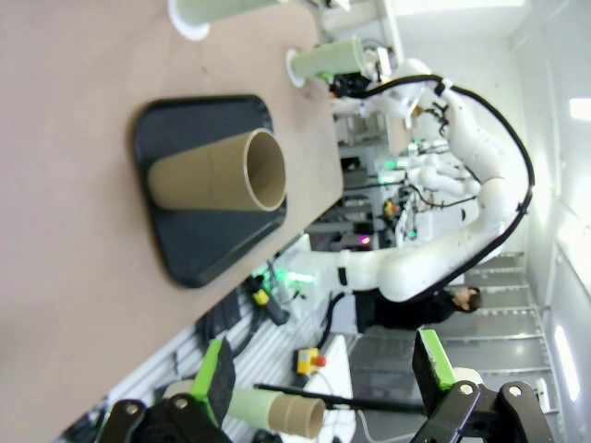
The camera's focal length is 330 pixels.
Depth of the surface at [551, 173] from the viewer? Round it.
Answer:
357 centimetres
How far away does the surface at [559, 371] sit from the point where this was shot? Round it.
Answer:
253 centimetres
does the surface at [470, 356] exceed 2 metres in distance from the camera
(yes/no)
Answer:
yes
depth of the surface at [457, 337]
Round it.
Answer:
377 centimetres
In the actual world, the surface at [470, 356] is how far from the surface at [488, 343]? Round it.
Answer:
33 centimetres
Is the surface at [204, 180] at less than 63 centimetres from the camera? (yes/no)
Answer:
yes
